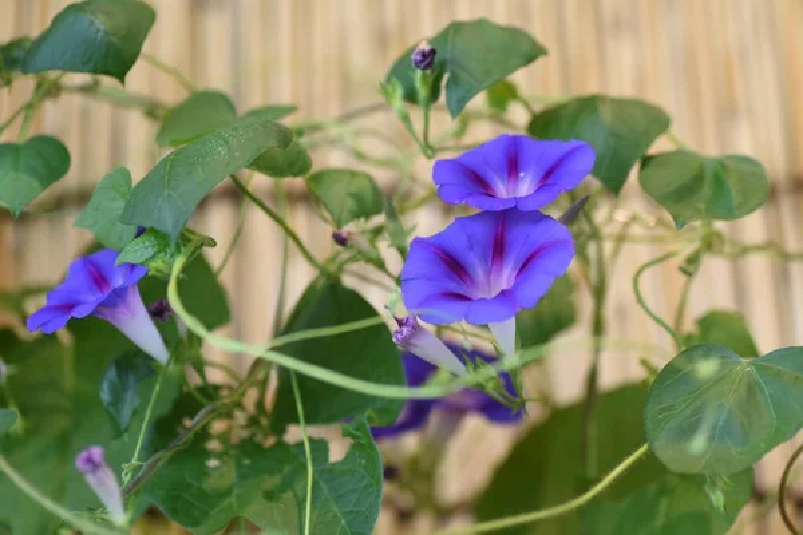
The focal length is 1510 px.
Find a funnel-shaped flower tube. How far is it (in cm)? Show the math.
Position in the image: (485, 266)
Edge pixels: (402, 293), (572, 240)
Apparent size = sqrt((572 - 402)^2 + (293 - 240)^2) = 178 px
True size: about 5.9 cm
Depth = focal length * true size / apparent size = 1510 * 5.9 / 178 = 50.1 cm
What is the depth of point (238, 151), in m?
0.490
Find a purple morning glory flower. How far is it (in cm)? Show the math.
Position in the image: (513, 173)
Edge pixels: (436, 183), (593, 161)
Apparent size = sqrt((593 - 436)^2 + (183 - 161)^2) = 159 px
True size: about 5.6 cm
Depth = focal length * true size / apparent size = 1510 * 5.6 / 159 = 53.2 cm
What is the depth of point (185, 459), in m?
0.568
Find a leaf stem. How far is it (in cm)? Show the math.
Position in the image: (644, 302)
Edge pixels: (647, 262), (677, 348)
Apparent size = sqrt((677 - 647)^2 + (348 - 262)^2) = 91 px
True size: about 3.4 cm
Depth = focal length * true size / apparent size = 1510 * 3.4 / 91 = 56.4 cm
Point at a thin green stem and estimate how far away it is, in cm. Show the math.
Position in the image: (280, 224)
Edge pixels: (232, 174), (328, 274)
Apparent size = sqrt((328 - 232)^2 + (274 - 174)^2) = 139 px
True size: about 5.2 cm
Depth = focal length * true size / apparent size = 1510 * 5.2 / 139 = 56.5 cm
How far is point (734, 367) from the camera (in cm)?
49.7
